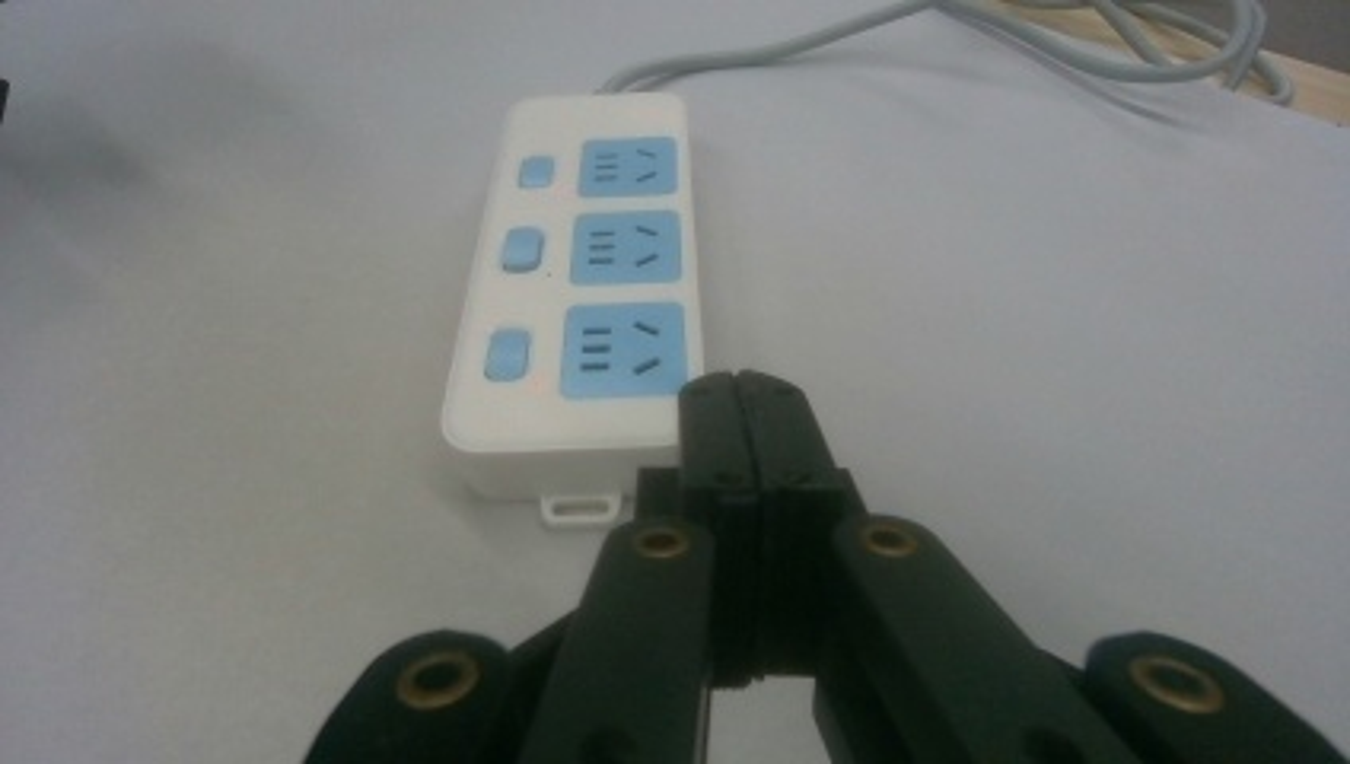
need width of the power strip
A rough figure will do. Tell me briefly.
75 mm or so.

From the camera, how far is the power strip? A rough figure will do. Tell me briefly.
Roughly 210 mm from the viewpoint.

